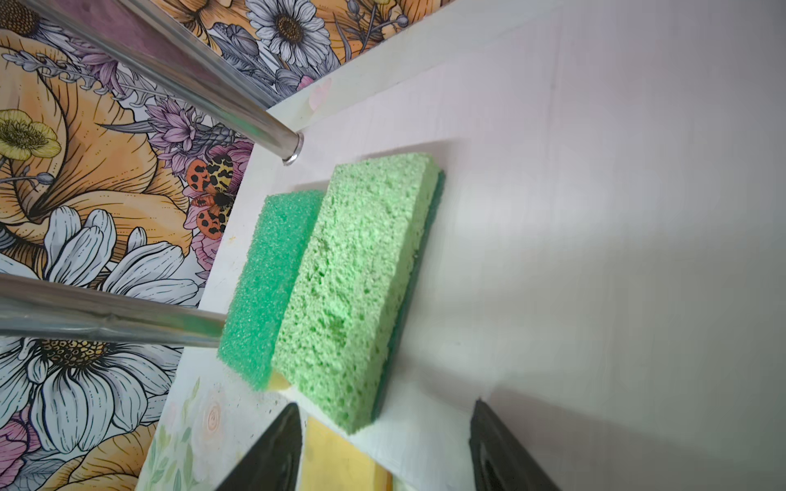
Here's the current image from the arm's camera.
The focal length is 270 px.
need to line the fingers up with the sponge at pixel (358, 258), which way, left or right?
left
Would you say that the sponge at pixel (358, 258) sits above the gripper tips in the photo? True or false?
True
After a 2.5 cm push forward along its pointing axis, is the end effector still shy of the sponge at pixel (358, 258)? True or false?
True
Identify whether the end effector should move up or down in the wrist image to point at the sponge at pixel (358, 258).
up
